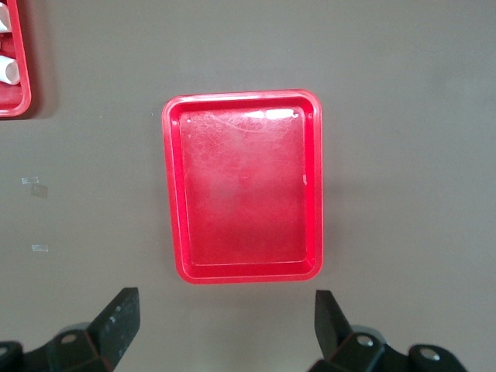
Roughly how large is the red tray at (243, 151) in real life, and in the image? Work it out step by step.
Real size ~ 33.1 cm
Edges: (240, 93), (250, 281)
Size in pixels = sqrt((250 - 240)**2 + (281 - 93)**2) = 188 px
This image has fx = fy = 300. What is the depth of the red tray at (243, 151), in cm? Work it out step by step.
Distance = focal length * real size / size in pixels = 300 * 33.1 / 188 = 52.8 cm
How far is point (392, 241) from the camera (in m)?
0.553
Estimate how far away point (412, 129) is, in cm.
51.9
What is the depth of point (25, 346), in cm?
60.5
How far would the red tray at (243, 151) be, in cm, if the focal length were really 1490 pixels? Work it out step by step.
Distance = focal length * real size / size in pixels = 1490 * 33.1 / 188 = 262.3 cm
